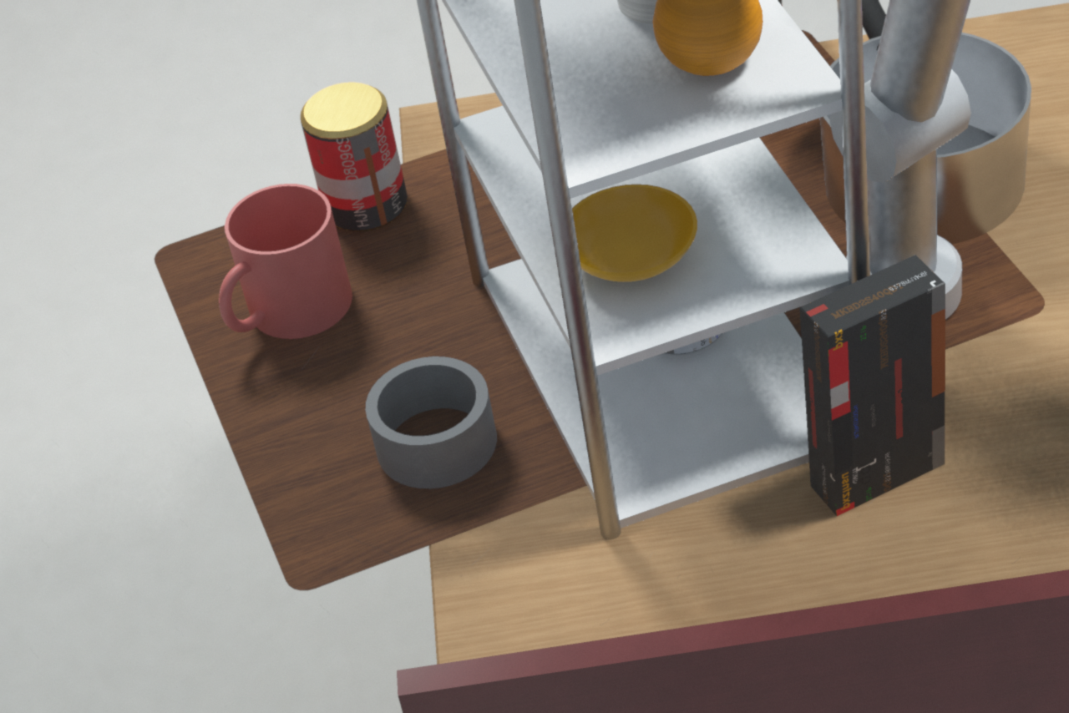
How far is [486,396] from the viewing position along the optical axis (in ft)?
5.433

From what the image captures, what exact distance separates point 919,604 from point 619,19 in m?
0.450

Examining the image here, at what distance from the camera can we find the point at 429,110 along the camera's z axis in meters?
2.001

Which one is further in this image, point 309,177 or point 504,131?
point 309,177

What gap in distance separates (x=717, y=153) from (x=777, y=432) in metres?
0.213

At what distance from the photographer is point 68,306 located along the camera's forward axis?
9.251ft

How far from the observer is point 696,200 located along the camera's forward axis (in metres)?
1.604

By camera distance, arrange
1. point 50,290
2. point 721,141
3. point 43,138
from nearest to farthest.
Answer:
1. point 721,141
2. point 50,290
3. point 43,138

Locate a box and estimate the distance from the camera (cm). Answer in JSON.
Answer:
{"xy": [875, 383], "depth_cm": 151.8}

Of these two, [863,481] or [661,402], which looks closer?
[863,481]

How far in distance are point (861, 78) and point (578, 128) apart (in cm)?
18.4

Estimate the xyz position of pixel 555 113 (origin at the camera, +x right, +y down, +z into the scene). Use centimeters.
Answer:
(1.3, -14.8, 133.7)

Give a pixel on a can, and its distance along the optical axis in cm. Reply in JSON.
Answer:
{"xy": [355, 155], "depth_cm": 182.8}

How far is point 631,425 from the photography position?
1670mm

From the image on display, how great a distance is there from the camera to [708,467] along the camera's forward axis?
162.9 cm

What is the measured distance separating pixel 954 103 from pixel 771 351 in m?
0.243

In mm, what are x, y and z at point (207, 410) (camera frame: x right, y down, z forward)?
(-394, 65, 2649)

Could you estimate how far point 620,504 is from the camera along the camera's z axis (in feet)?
5.292

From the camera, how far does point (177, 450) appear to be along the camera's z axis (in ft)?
8.549
